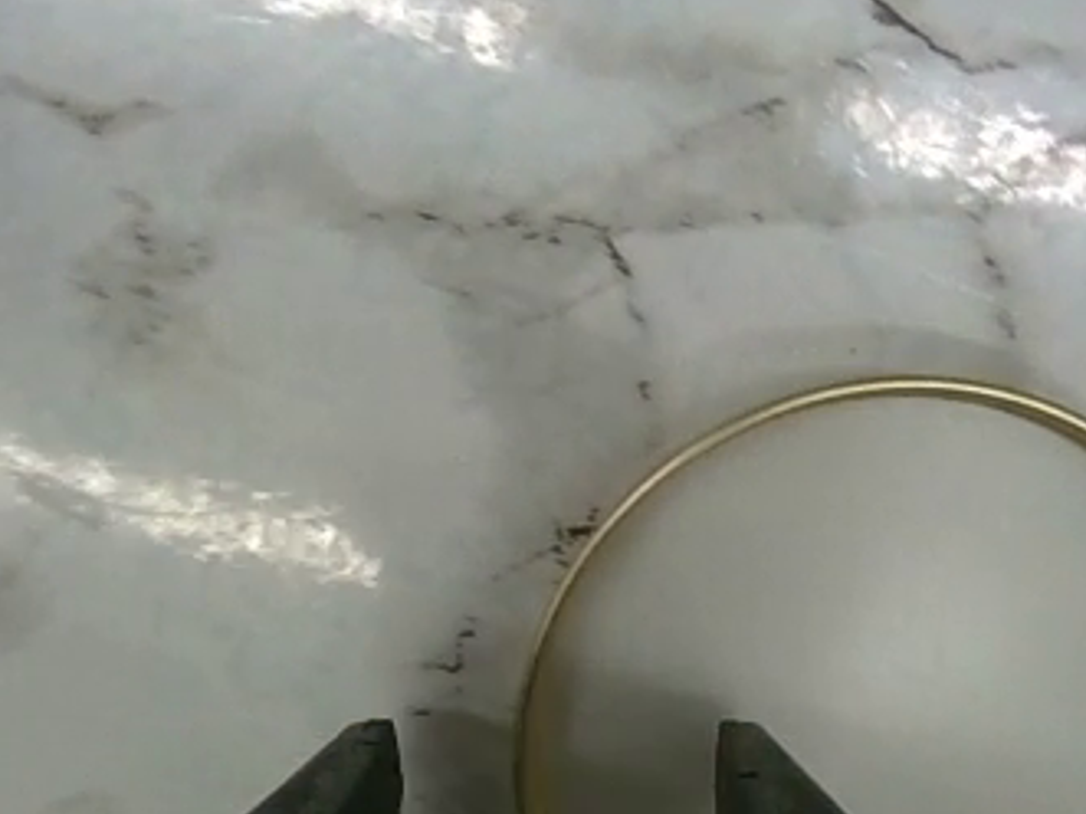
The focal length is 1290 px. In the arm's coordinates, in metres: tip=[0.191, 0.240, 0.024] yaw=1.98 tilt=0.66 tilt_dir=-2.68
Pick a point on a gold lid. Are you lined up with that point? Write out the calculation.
Gold lid: pixel (897, 700)
Going straight down, the gripper lands at: (563, 734)
Offset right in the image ≈ 0.041 m
Offset up in the image ≈ 0.003 m
Image right, in the arm's axes = (cos(yaw), sin(yaw)) = (cos(1.98), sin(1.98)) = (-0.398, 0.917)
Image up, in the arm's axes = (-sin(yaw), cos(yaw)) = (-0.917, -0.398)
Move = offset right × image right + offset up × image up = 0.041 × (-0.398, 0.917) + 0.003 × (-0.917, -0.398) = (-0.019, 0.036) m
Goal = tip + move = (0.191, 0.240) + (-0.019, 0.036) = (0.172, 0.276) m
Distance to move = √((-0.019)² + 0.036²) = 0.041 m
Lined up (within 0.02 m)? 0.041 ≥ 0.02, so no
